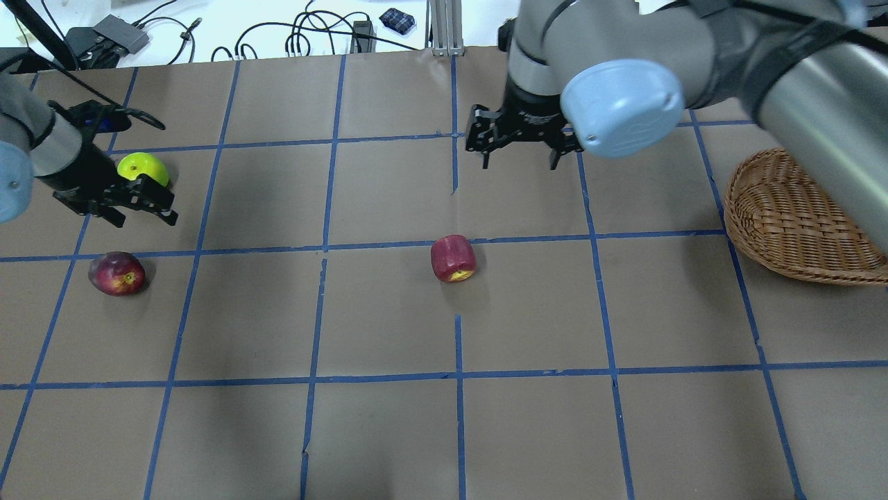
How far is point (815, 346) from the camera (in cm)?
77.4
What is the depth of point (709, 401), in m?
0.75
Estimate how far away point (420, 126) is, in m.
0.99
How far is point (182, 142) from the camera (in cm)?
101.7
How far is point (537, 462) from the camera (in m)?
0.72
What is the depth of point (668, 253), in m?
0.85
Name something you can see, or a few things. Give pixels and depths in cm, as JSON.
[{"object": "dark red apple", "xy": [116, 273], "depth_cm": 82.0}, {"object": "black cable bundle", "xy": [322, 25], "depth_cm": 122.5}, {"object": "grey box device", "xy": [104, 45], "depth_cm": 122.8}, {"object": "aluminium frame post", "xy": [443, 18], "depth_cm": 98.0}, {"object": "dark checkered pouch", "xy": [402, 23], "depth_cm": 120.5}, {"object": "black power brick", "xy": [364, 38], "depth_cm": 117.7}]
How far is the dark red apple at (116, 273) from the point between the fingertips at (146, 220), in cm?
13.4
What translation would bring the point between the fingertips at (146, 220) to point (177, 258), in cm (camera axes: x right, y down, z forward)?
-2.6, 6.3, 13.9
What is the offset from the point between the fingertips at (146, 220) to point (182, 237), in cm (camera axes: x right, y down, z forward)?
-2.6, 2.2, 15.5
